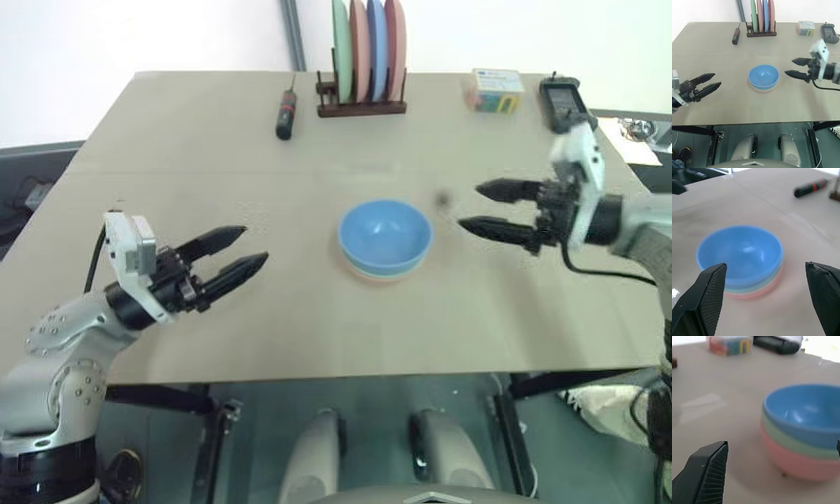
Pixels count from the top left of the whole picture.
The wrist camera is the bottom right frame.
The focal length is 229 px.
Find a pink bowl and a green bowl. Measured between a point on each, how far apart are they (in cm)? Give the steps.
Pink bowl: at (801, 465), depth ≈ 24.1 cm
Green bowl: at (792, 440), depth ≈ 22.6 cm
Offset in the image plane ≈ 2.9 cm
Depth offset = 24.1 - 22.6 = 1.5 cm
Distance = sqrt(offset in the image plane^2 + depth offset^2) = sqrt(2.9^2 + 1.5^2) = 3.3 cm
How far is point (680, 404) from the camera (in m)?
0.421
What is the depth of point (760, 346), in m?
0.825
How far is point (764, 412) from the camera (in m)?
0.251
